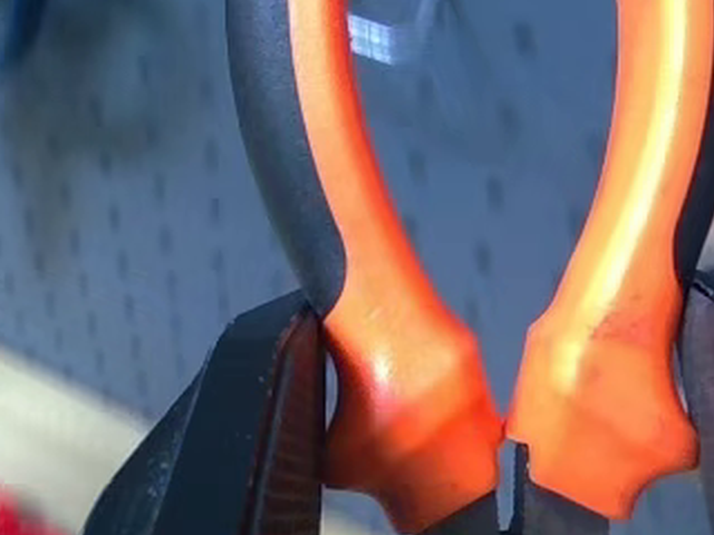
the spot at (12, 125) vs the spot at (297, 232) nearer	the spot at (297, 232)
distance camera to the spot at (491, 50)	21.6 centimeters
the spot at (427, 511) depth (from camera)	9.1 centimeters
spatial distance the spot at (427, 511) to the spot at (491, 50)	15.0 centimeters
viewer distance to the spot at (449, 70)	22.5 centimeters
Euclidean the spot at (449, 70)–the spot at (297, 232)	14.6 centimeters
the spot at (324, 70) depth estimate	8.8 centimeters
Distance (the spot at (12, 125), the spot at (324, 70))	27.7 centimeters
